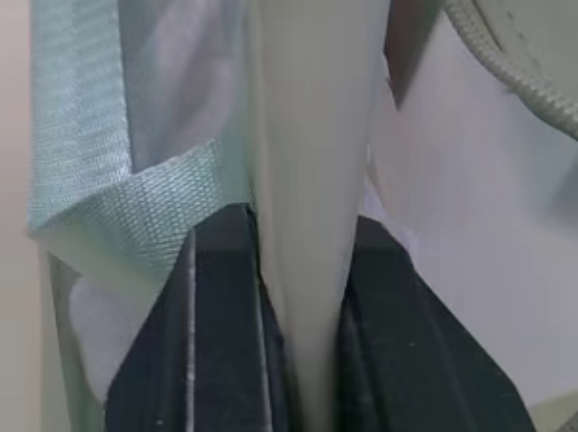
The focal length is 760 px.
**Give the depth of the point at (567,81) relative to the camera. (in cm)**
10.1 centimeters, roughly.

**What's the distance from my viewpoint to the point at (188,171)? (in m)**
0.106 meters, roughly.

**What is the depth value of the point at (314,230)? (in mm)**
Looks like 71 millimeters.

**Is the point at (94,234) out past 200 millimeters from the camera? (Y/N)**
N

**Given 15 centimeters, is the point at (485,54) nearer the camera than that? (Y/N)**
Y

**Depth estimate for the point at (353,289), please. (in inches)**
Approximately 2.7 inches.

